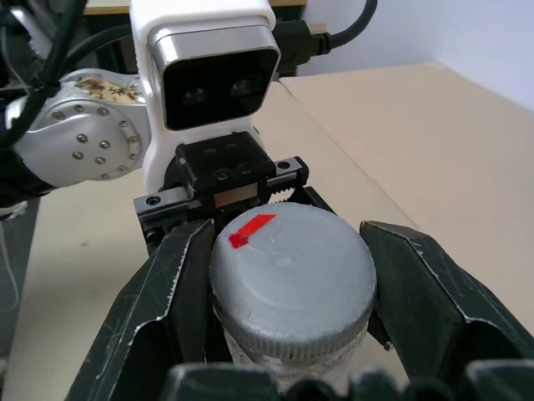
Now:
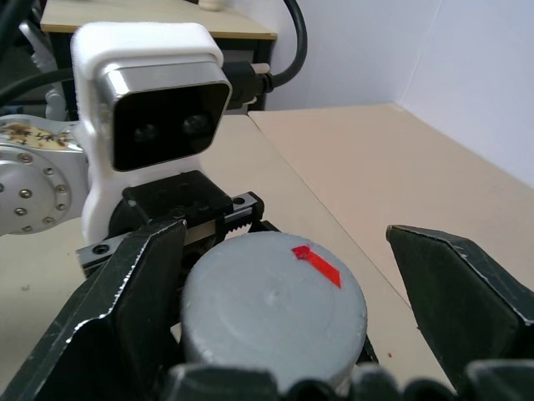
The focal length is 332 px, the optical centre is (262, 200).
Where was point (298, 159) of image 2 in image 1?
[333, 123]
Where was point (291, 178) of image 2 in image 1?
[326, 142]
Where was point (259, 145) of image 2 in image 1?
[294, 111]
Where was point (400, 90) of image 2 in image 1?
[442, 47]
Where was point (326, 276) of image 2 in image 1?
moved
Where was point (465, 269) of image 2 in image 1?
on the gripper
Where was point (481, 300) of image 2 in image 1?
on the gripper
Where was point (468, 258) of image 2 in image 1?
on the gripper
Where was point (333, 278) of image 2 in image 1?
moved
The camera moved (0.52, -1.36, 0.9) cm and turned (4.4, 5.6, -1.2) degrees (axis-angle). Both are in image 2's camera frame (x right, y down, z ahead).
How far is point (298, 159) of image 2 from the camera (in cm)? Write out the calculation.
Match in image 1: (333, 123)
Lens distortion: small
Without the rotation = (333, 123) rotated by (-4.4, -5.6, 1.2) degrees = (300, 152)
Shift in y = 152 - 159 = -7 px, too small to triangulate
Depth by eye ≈ 52.0 cm
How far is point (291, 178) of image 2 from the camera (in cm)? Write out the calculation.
Match in image 1: (326, 142)
Lens distortion: small
Without the rotation = (326, 142) rotated by (-4.4, -5.6, 1.2) degrees = (293, 170)
Shift in y = 170 - 178 = -8 px, too small to triangulate
Depth by eye ≈ 48.2 cm
